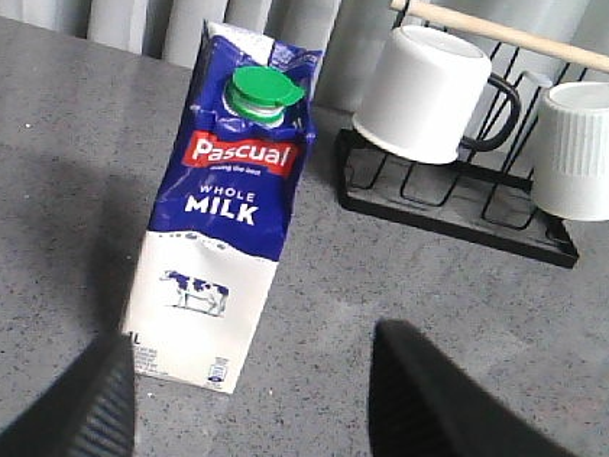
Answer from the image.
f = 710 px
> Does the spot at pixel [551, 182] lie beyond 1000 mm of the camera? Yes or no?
no
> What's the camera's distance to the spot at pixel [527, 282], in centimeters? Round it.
around 63 cm
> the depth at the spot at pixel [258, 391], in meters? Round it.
around 0.44 m
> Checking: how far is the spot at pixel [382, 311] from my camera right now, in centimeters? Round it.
around 54 cm
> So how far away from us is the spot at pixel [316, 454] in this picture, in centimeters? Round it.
around 42 cm
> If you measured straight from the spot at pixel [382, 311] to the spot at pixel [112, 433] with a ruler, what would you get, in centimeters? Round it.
around 45 cm
